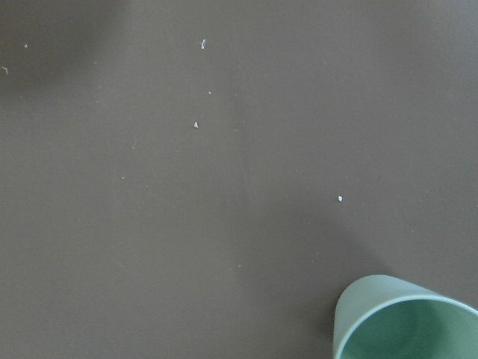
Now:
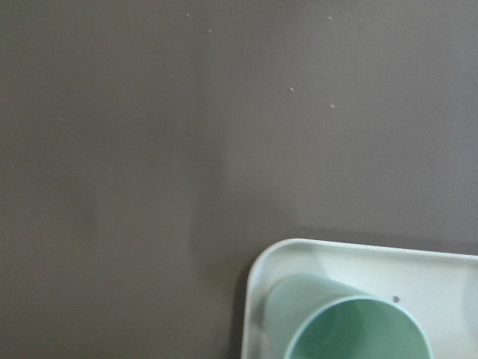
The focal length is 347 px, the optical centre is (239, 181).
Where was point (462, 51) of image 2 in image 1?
out of view
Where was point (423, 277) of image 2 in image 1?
out of view
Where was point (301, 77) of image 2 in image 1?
out of view
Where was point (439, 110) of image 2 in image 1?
out of view
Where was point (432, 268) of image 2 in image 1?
out of view
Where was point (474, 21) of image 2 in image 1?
out of view
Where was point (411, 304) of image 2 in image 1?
out of view
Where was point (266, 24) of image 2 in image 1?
out of view
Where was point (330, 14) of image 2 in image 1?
out of view
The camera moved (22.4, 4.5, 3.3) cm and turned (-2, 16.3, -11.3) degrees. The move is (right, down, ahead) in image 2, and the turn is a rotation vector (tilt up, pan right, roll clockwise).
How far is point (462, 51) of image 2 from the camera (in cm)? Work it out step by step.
Same point in image 1: out of view, so can't triangulate
Depth ≈ 28.1 cm
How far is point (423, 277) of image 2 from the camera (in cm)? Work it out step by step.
Same point in image 1: out of view, so can't triangulate
Depth ≈ 27.2 cm
